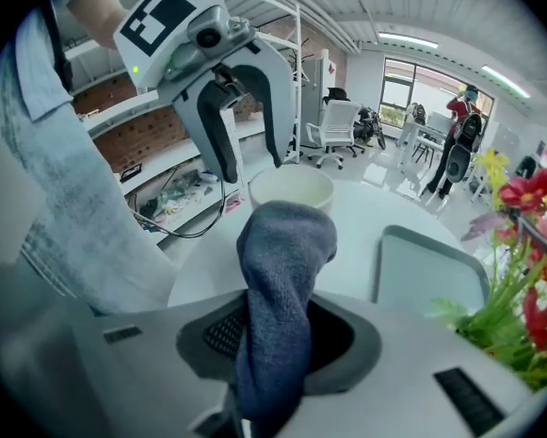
Which is farther from the spot the photo was taken from, the surface at (385, 174) or the surface at (363, 305)? Answer in a sentence.
Between the surface at (385, 174) and the surface at (363, 305), the greater distance from the camera belongs to the surface at (385, 174).
Let me know the depth of the cloth at (287, 253). Answer in a sentence.
The cloth at (287, 253) sits 0.095 meters from the camera.
Which has the lower depth value, the surface at (402, 242) or the surface at (242, 112)? Answer in a sentence.
Of the two, the surface at (402, 242) and the surface at (242, 112), the one nearest the camera is the surface at (402, 242).
Looking at this photo, what's the depth of the surface at (200, 314)? Answer in a sentence.
From the viewpoint of this photo, the surface at (200, 314) is 0.063 meters away.
